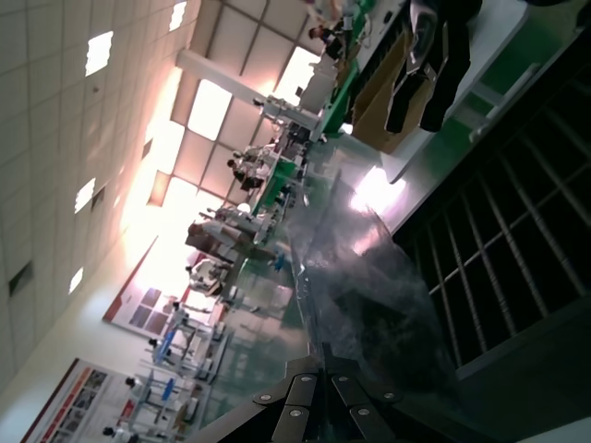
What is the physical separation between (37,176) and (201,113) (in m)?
3.79

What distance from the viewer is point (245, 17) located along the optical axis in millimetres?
6978

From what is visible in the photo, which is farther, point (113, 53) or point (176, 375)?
point (176, 375)

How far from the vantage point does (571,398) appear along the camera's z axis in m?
0.37

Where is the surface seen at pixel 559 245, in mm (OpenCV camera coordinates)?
(270, 27, 365)

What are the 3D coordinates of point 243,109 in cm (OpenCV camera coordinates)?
(-106.7, -233.3, 764.6)

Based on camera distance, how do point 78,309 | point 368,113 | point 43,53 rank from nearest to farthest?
point 368,113 → point 43,53 → point 78,309

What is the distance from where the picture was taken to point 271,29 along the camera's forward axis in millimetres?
7028

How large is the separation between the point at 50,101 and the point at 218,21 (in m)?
4.00

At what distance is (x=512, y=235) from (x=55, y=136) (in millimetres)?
5523

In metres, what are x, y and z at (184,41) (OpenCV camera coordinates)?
(-2.207, -3.583, 7.243)

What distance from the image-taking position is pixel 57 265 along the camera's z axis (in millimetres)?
6172

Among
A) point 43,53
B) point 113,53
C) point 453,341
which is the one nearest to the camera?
point 453,341

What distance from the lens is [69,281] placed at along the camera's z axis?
6888 mm

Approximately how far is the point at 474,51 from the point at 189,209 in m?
7.77

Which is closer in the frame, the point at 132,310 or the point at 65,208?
the point at 65,208

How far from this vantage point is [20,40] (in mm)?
3522

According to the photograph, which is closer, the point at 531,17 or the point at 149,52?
the point at 531,17

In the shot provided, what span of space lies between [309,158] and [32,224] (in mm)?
4605

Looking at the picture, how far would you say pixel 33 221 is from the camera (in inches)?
196.44

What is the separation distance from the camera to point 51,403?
6.15 m

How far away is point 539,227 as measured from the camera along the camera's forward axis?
0.40m

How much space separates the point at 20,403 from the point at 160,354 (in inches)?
89.39
